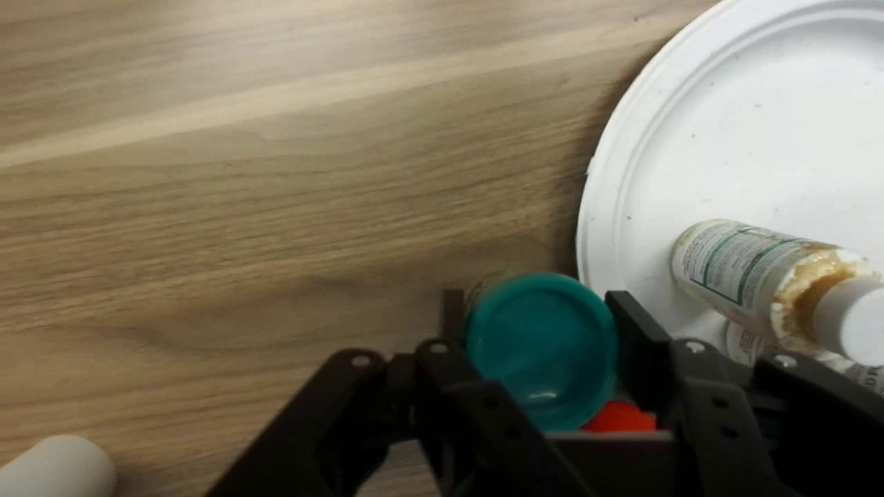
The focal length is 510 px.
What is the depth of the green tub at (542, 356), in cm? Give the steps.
Physical size ~ 5.1 cm
Edges: (490, 289), (607, 400)
Apparent size = sqrt((607 - 490)**2 + (400 - 289)**2) = 161 px
Depth = focal length * physical size / apparent size = 510 * 5.1 / 161 = 16.2 cm
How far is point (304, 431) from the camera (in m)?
0.09
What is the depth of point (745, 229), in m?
0.22
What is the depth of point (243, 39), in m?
0.22
